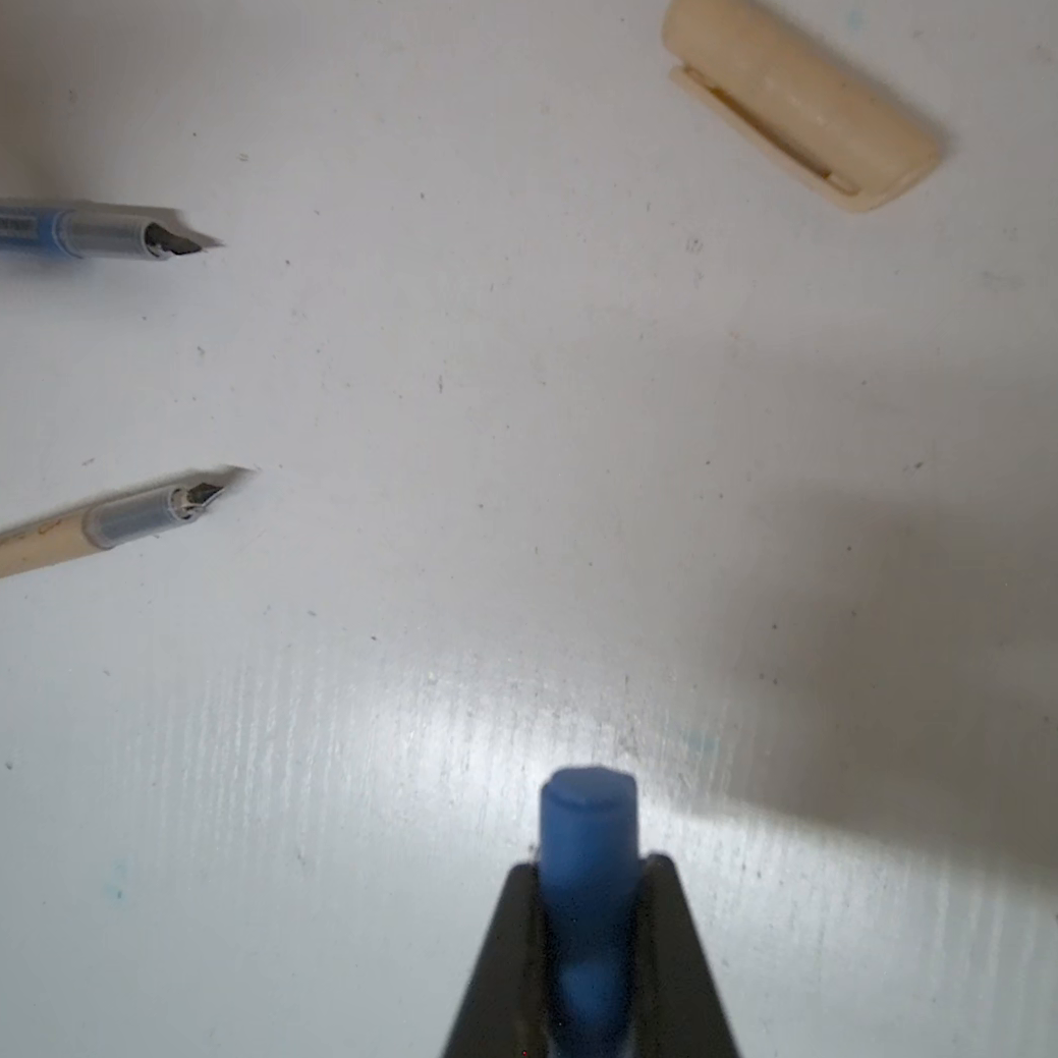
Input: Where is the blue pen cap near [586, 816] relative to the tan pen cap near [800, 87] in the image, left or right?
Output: Left.
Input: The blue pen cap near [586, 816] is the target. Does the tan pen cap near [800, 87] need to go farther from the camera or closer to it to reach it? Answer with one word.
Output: Closer.
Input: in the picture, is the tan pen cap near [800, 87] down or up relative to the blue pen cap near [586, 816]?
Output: Up.
